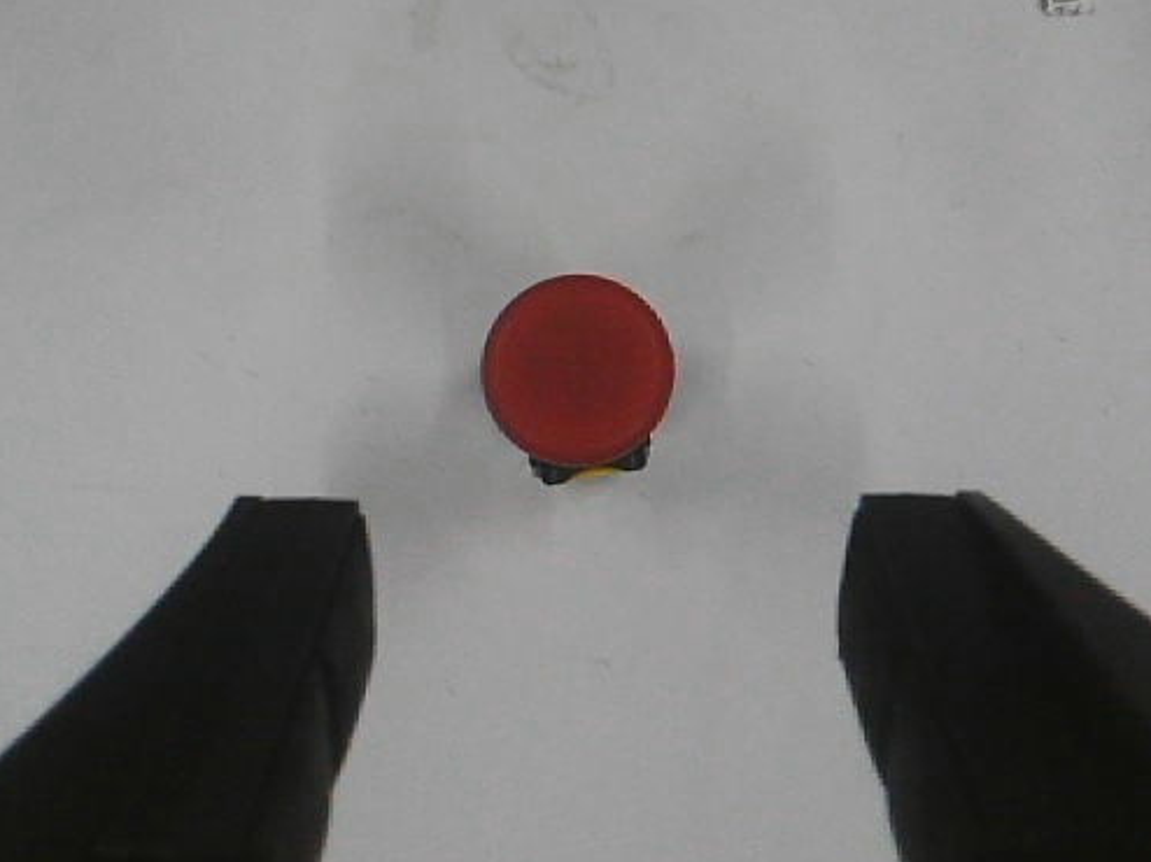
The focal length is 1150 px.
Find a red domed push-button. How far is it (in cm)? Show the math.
Pixel: (578, 357)
Edges: (562, 276), (595, 466)
Apparent size = √((595 − 562)² + (466 − 276)²) = 193 px
Actual size ≈ 3.9 cm
Depth = focal length × actual size / apparent size = 1150 × 3.9 / 193 = 23.2 cm
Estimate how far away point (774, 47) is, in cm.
32.6
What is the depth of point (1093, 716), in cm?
7.9
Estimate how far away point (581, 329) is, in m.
0.231
